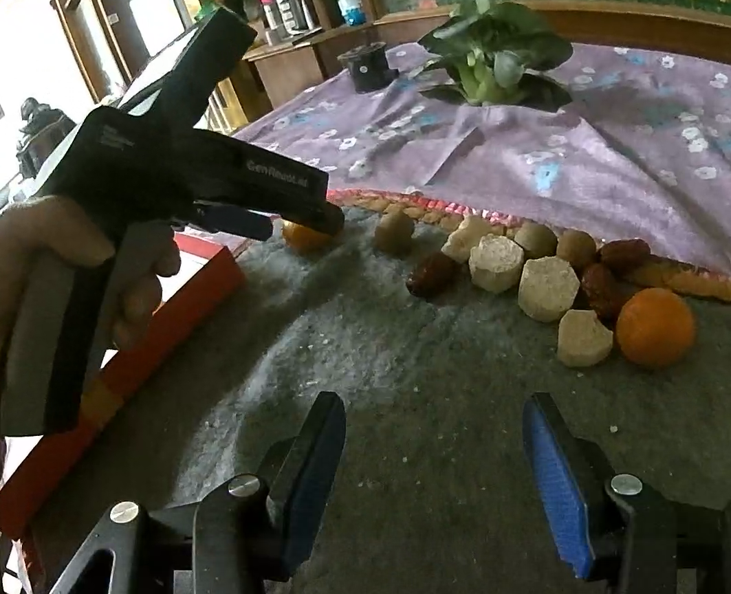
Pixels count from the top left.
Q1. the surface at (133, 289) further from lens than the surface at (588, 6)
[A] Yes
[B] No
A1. [B]

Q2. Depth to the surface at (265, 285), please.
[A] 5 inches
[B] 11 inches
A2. [B]

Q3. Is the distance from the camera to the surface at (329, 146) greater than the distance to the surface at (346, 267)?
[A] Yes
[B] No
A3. [A]

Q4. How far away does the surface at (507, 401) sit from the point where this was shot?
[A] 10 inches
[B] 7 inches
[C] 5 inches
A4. [B]

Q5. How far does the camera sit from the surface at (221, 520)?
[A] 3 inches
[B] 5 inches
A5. [A]

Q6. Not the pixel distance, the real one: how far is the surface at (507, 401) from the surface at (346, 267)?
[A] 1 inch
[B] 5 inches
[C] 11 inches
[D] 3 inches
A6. [B]

